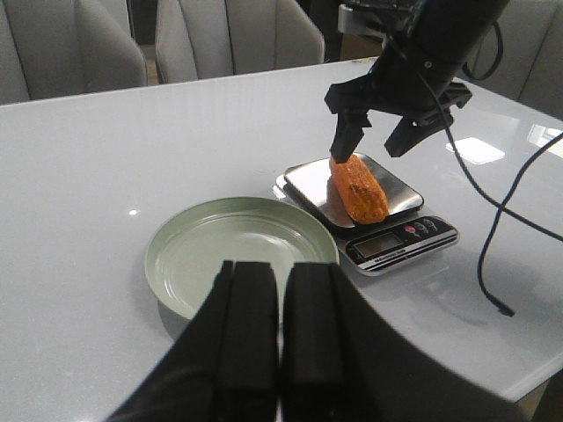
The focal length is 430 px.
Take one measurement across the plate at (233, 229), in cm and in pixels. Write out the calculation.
Actual span ≈ 19.6 cm
Edges: (145, 264), (335, 246)
Span in the image = √((335 − 145)² + (264 − 246)²) = 191 px
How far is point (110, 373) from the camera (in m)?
0.360
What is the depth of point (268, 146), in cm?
70.5
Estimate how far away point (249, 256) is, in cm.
47.5
